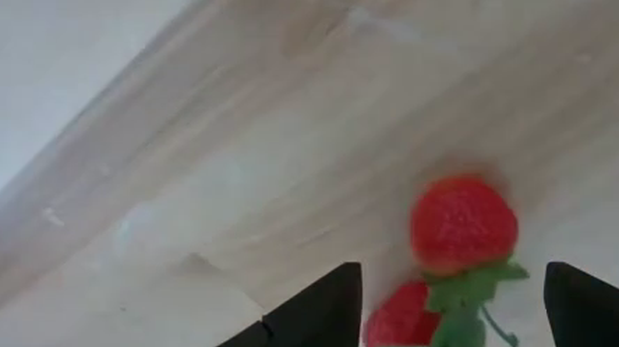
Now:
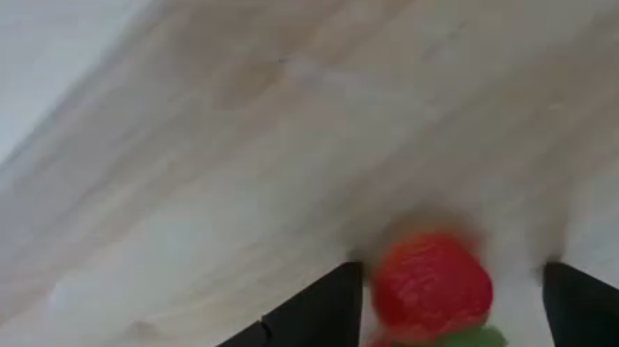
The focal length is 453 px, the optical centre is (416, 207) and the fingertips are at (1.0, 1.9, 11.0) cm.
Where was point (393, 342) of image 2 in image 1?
[425, 271]
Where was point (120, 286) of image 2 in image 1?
[182, 218]
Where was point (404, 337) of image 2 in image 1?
[436, 267]
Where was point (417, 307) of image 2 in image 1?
[447, 241]
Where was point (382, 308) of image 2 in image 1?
[414, 243]
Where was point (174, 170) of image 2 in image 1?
[239, 110]
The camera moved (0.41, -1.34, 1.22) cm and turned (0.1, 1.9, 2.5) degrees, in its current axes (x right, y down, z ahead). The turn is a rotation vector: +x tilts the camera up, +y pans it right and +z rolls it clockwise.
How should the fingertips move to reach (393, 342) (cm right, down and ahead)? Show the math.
In image 1: (425, 271)
Lens distortion: small
Corrected for the turn = (425, 271) rotated by (-0.1, -1.9, -2.5) degrees = (413, 272)
Parallax in y = 272 - 342 = -70 px
Pixels from centre = 272 - 207 = 65 px
Depth = (focal length · move down - pixels from centre · move ahead) / parallax = (453 · (-1.34) - 65 · 1.22) / (-70) = (-607.02 - 79.3) / (-70) = -686.32 / (-70) = 9.8 cm
Right of the camera = (x - centre x) · depth / focal length = (393 - 416) · 9.8 / 453 = -0.5 cm
Down from the camera = (y - centre y) · depth / focal length = (342 - 207) · 9.8 / 453 = 2.9 cm
Offset = (right, down, depth) - fingertips = (-0.5, 2.9, 9.8) - (1.0, 1.9, 11.0) = (-1.5, 1.0, -1.2) cm
Between the fingers? yes
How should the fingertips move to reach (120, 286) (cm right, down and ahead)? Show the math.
In image 1: (182, 218)
Lens distortion: small
Corrected for the turn = (182, 218) rotated by (-0.1, -1.9, -2.5) degrees = (163, 230)
Parallax in y = 230 - 286 = -56 px
Pixels from centre = 230 - 207 = 23 px
Depth = (focal length · move down - pixels from centre · move ahead) / parallax = (453 · (-1.34) - 23 · 1.22) / (-56) = (-607.02 - 28.06) / (-56) = -635.08 / (-56) = 11.3 cm
Right of the camera = (x - centre x) · depth / focal length = (120 - 416) · 11.3 / 453 = -7.4 cm
Down from the camera = (y - centre y) · depth / focal length = (286 - 207) · 11.3 / 453 = 2.0 cm
Offset = (right, down, depth) - fingertips = (-7.4, 2.0, 11.3) - (1.0, 1.9, 11.0) = (-8.4, 0.1, 0.3) cm
Between the fingers? no
